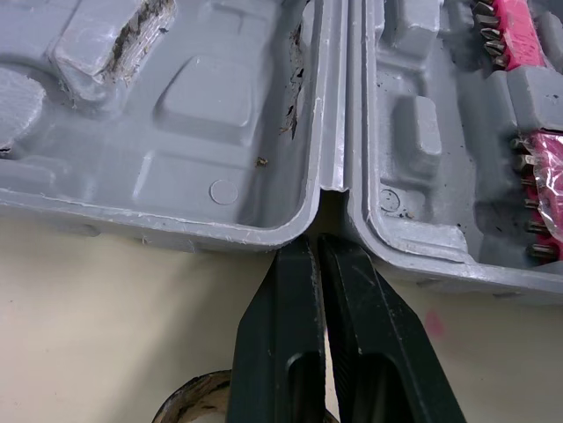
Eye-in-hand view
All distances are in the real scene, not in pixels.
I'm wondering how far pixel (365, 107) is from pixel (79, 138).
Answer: The distance from pixel (79, 138) to pixel (365, 107) is 8.3 centimeters.
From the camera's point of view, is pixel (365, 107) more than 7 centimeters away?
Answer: Yes
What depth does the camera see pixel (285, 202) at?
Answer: The distance between the lens and pixel (285, 202) is 8.9 centimeters.
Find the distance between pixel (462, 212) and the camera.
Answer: Pixel (462, 212) is at a depth of 11.2 centimeters.
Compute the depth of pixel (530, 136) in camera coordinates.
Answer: Along the camera's viewing axis, pixel (530, 136) is 11.2 centimeters out.
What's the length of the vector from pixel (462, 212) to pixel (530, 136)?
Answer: The actual distance between pixel (462, 212) and pixel (530, 136) is close to 3.4 centimeters.
